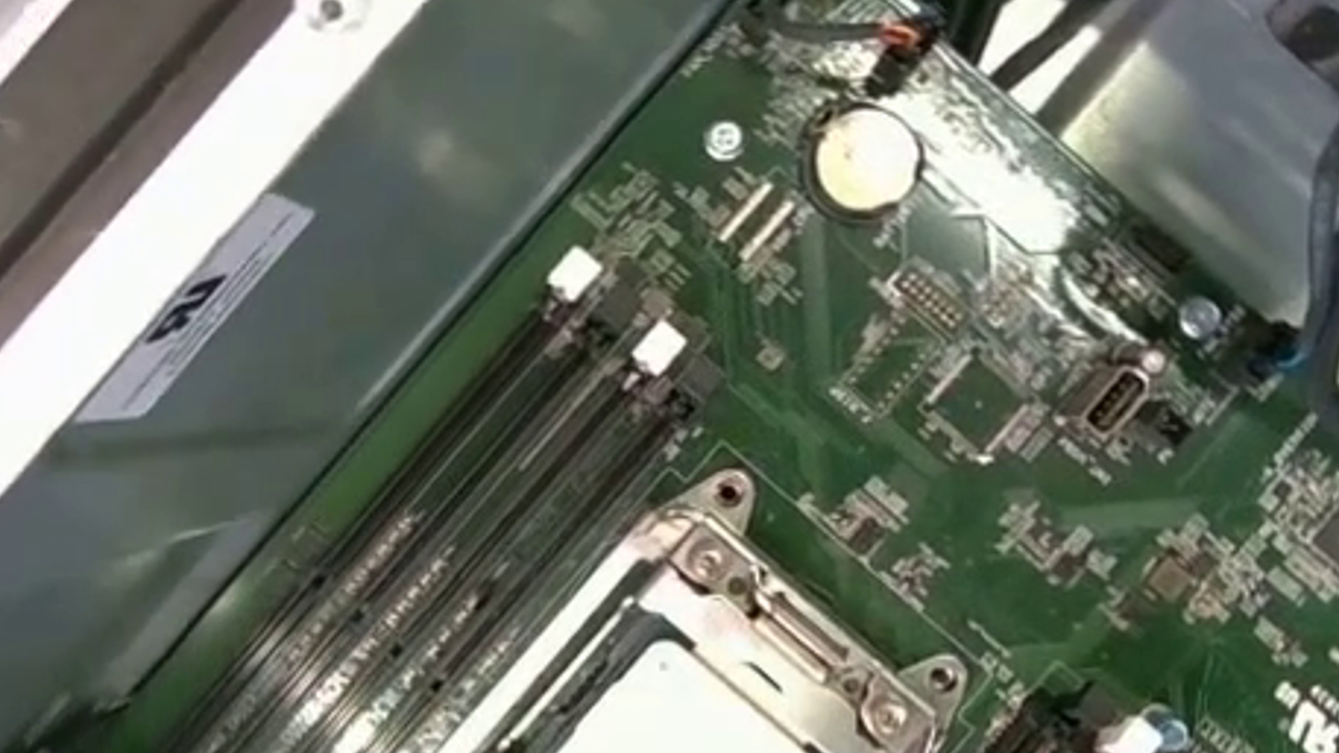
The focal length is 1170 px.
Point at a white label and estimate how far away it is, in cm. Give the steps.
Location: (165, 361)
Opposite edges: (105, 420), (292, 202)
Size in the image = √((292 − 105)² + (420 − 202)²) = 287 px
Physical size ≈ 2.9 cm
Distance from the camera = focal length × physical size ÷ size in the image = 1170 × 2.9 ÷ 287 = 11.8 cm
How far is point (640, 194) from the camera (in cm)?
23.0
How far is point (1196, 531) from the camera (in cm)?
23.0
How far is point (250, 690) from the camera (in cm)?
22.7
